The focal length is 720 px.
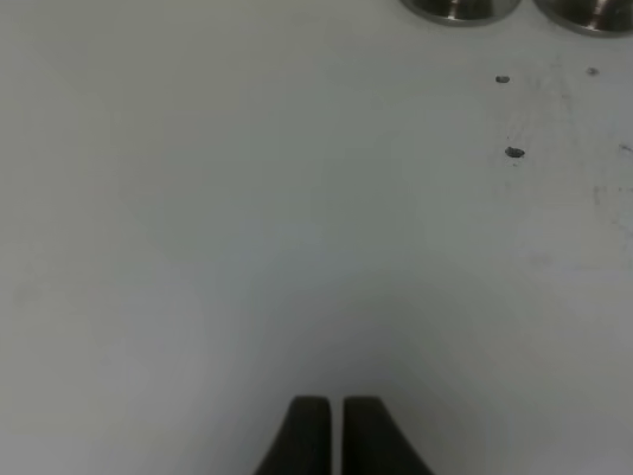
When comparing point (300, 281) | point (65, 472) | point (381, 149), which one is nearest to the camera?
point (65, 472)

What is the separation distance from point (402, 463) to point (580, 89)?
1.293 ft

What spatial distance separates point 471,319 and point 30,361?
0.675 ft

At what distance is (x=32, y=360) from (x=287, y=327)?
0.12m

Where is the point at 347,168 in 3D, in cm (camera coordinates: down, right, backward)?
(-3.8, 1.7, -39.8)

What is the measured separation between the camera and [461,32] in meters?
0.47

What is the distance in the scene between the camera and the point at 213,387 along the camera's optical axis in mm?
323

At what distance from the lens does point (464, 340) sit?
1.113ft

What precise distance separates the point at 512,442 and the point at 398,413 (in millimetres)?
50

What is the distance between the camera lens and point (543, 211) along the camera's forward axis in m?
0.39

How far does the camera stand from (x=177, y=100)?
42.4 cm

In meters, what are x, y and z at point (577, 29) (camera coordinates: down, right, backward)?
(-0.135, 0.169, -0.470)

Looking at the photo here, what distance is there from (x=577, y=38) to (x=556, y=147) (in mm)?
102

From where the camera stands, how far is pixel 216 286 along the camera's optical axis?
1.157ft

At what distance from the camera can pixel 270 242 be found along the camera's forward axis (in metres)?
0.37

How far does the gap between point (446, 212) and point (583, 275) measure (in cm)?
7.6

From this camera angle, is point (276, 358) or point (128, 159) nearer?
point (276, 358)

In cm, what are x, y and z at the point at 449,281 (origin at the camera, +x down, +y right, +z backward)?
(2.2, 6.7, -35.8)

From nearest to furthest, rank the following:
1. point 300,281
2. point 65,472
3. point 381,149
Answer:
1. point 65,472
2. point 300,281
3. point 381,149

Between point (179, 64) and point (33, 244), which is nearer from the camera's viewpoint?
point (33, 244)

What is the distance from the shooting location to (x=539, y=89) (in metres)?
0.44

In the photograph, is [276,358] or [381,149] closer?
[276,358]

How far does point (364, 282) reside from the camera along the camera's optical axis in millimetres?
356
